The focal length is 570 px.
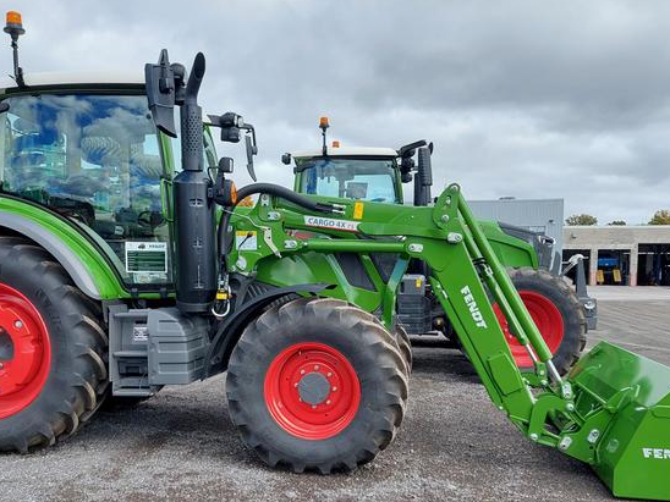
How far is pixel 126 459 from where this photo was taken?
3.58 meters

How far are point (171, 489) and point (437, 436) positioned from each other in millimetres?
2028

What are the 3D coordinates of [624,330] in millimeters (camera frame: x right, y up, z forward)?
(6246, -1748, 12851)

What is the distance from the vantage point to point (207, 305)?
3802mm

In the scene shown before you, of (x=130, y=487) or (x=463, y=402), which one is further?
(x=463, y=402)

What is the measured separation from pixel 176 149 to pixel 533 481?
10.4 feet

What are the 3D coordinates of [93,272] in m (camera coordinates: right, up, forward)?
(-1.58, -0.14, 3.66)

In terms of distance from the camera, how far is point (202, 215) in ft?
12.2

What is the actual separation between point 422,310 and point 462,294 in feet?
9.61

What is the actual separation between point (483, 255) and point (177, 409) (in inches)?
113

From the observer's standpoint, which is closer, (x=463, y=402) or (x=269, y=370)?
(x=269, y=370)

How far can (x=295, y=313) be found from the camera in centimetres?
348

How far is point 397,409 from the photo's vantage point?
3.36 metres

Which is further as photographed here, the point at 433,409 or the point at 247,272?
the point at 433,409

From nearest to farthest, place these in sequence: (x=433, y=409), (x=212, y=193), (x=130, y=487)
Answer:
(x=130, y=487)
(x=212, y=193)
(x=433, y=409)

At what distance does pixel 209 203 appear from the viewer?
12.5 feet

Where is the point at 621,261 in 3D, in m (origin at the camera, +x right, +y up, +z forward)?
(23.69, -1.01, 49.55)

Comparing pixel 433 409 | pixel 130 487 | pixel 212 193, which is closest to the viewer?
pixel 130 487

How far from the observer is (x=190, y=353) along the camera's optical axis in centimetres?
362

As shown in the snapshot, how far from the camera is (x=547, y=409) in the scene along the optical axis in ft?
11.2

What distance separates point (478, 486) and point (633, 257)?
48.3m

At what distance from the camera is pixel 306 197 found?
3961 mm

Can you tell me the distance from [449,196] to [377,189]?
3.98 metres
